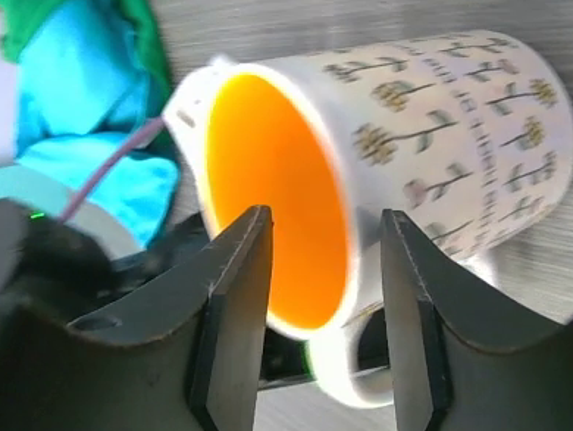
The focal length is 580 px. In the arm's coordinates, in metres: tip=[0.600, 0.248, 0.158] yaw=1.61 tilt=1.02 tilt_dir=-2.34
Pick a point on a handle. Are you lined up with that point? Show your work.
Handle: pixel (331, 350)
Going straight down, the gripper lands at: (562, 147)
Error right in the picture ≈ -0.036 m
Error up in the picture ≈ -0.071 m
Picture right, in the arm's axes = (cos(yaw), sin(yaw)) = (cos(1.61), sin(1.61)) = (-0.039, 0.999)
Picture up, in the arm's axes = (-sin(yaw), cos(yaw)) = (-0.999, -0.039)
Move = error right × picture right + error up × picture up = -0.036 × (-0.039, 0.999) + (-0.071) × (-0.999, -0.039) = (0.072, -0.033) m
New position = tip + move = (0.600, 0.248) + (0.072, -0.033) = (0.672, 0.215) m
Distance to move = √(0.072² + (-0.033)²) = 0.079 m
Lined up (within 0.02 m)? 0.079 ≥ 0.02, so no
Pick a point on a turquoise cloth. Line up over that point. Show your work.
Turquoise cloth: pixel (87, 90)
Going straight down, the gripper lands at: (562, 147)
Error right in the picture ≈ -0.371 m
Error up in the picture ≈ -0.007 m (measured parallel to the ground, though from here the point appears above the landing spot)
Picture right, in the arm's axes = (cos(yaw), sin(yaw)) = (cos(1.61), sin(1.61)) = (-0.039, 0.999)
Picture up, in the arm's axes = (-sin(yaw), cos(yaw)) = (-0.999, -0.039)
Move = error right × picture right + error up × picture up = -0.371 × (-0.039, 0.999) + (-0.007) × (-0.999, -0.039) = (0.021, -0.370) m
New position = tip + move = (0.600, 0.248) + (0.021, -0.370) = (0.621, -0.122) m
Distance to move = √(0.021² + (-0.370)²) = 0.371 m
Lined up before the move (within 0.02 m)? 0.371 ≥ 0.02, so no
